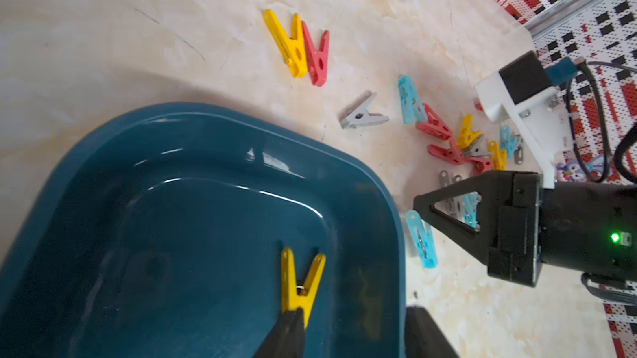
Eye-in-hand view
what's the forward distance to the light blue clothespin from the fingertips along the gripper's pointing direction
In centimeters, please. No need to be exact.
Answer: That'd be 14 cm.
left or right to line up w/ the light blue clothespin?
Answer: Hmm, right.
